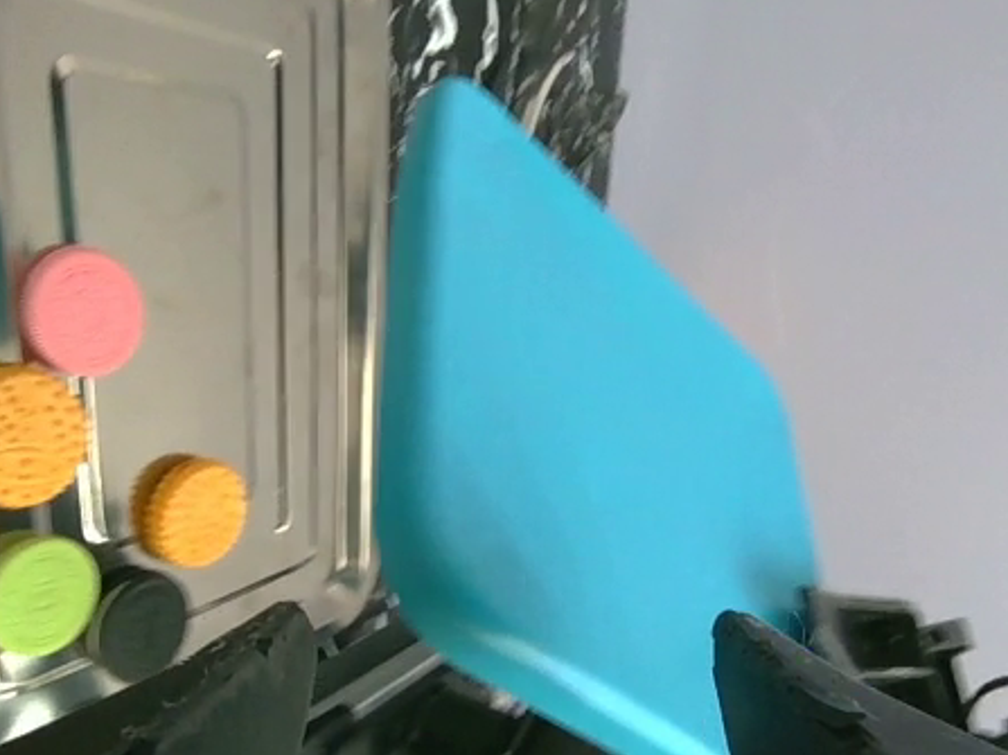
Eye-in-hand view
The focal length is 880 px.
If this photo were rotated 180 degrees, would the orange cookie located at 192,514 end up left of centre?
no
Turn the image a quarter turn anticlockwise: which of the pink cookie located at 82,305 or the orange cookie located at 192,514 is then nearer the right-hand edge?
the orange cookie
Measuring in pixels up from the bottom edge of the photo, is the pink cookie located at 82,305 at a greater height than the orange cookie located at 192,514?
yes
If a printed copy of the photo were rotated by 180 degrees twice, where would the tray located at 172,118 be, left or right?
left
